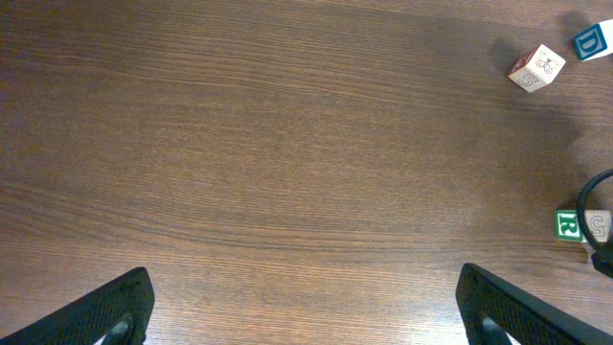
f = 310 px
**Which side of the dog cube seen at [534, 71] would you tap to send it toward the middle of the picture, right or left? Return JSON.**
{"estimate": "right"}

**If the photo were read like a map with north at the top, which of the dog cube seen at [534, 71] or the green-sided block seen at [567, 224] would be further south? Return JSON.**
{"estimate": "the green-sided block"}

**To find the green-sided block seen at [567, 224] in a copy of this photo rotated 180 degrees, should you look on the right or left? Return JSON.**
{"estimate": "left"}

